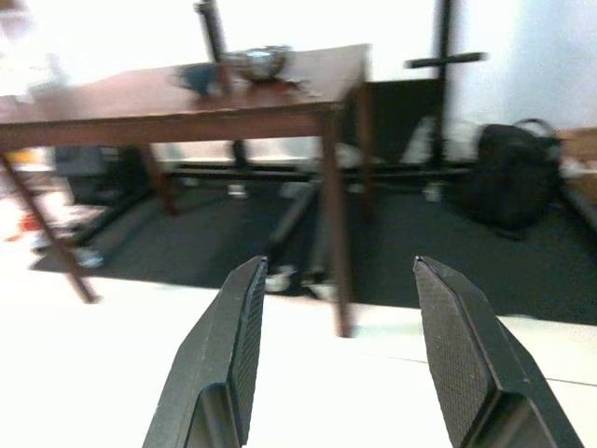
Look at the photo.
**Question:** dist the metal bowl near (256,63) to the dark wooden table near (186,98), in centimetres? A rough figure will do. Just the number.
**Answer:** 19

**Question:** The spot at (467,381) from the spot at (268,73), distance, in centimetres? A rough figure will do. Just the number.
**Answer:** 93

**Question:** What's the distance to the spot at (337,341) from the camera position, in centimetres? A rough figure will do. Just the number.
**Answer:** 104

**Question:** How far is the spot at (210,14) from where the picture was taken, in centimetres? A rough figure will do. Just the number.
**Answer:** 139

